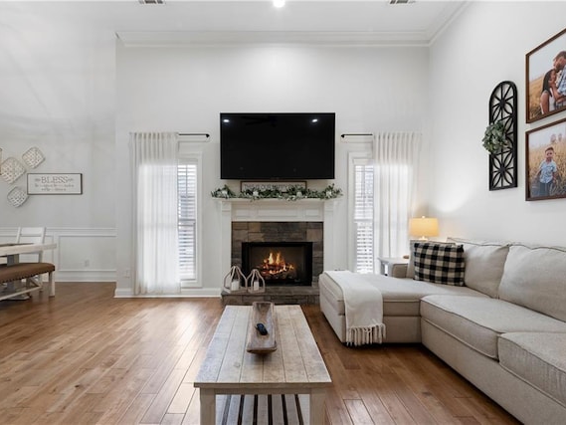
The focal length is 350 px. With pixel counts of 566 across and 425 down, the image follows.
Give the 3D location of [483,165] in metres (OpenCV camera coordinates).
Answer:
(2.21, -0.51, 3.91)

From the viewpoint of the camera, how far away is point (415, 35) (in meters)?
4.99

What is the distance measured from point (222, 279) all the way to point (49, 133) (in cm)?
426

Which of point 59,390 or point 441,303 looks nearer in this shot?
point 59,390

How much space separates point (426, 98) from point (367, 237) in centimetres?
221

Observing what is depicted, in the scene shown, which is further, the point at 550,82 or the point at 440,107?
the point at 440,107

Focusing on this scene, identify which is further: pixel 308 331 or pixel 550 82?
pixel 550 82

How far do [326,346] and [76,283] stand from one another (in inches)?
195

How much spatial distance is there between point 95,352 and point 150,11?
4.00m

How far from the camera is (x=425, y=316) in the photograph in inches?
121

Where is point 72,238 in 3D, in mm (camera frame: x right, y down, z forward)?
(-3831, 470, 6146)

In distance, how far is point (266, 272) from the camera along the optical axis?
5064mm

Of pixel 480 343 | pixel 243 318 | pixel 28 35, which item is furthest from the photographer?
pixel 28 35

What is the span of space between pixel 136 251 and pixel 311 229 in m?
2.53

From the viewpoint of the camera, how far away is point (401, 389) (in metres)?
2.40

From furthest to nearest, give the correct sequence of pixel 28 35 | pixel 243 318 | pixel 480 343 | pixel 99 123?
pixel 99 123 > pixel 28 35 > pixel 243 318 > pixel 480 343

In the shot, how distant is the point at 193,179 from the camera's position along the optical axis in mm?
4980

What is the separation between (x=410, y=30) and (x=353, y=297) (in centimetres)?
390

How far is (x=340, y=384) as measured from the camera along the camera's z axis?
2.46 metres

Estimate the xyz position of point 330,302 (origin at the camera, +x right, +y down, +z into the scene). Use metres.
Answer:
(0.49, 0.92, 3.58)

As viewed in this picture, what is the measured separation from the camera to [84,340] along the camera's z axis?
3.25 metres

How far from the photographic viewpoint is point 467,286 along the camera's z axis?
11.4ft

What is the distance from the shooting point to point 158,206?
16.0 ft
